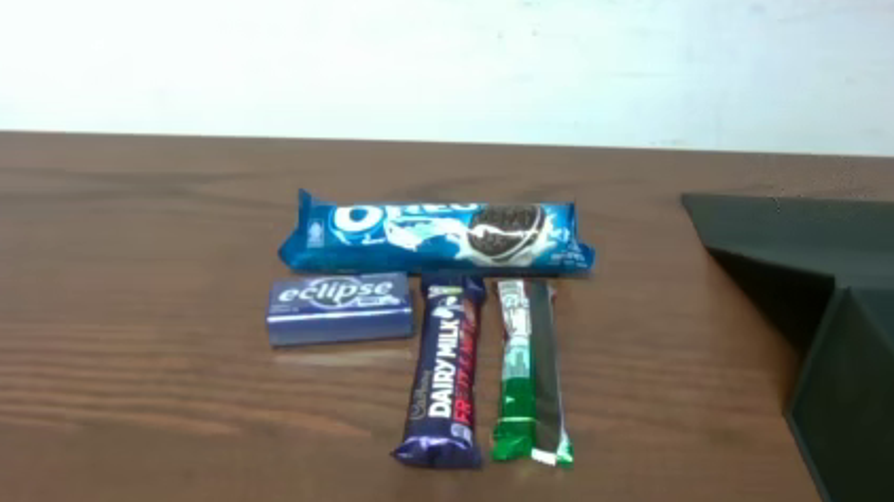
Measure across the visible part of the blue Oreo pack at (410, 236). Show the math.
True size ~ 17.7 cm
Endpoints: (294, 231), (586, 245)
Apparent size = sqrt((586 - 294)**2 + (245 - 231)**2) = 292 px
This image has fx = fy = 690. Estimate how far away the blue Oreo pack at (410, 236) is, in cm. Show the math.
Distance = focal length * true size / apparent size = 690 * 17.7 / 292 = 41.8 cm
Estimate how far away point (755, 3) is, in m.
0.565
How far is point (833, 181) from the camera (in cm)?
57.5
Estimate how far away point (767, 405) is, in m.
0.356
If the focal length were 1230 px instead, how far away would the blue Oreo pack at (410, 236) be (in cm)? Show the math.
Distance = focal length * true size / apparent size = 1230 * 17.7 / 292 = 74.6 cm
